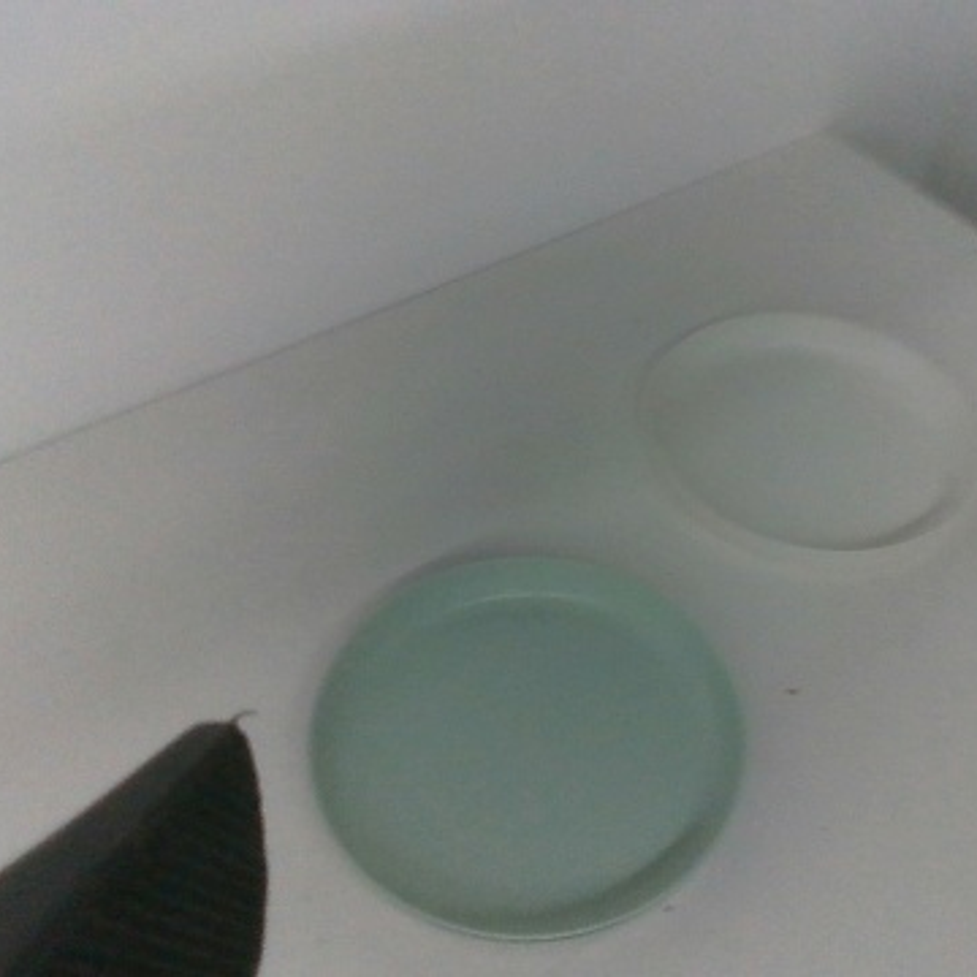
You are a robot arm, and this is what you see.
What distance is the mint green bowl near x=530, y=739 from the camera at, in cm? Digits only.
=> 54.6
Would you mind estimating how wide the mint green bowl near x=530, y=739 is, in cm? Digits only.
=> 18.3
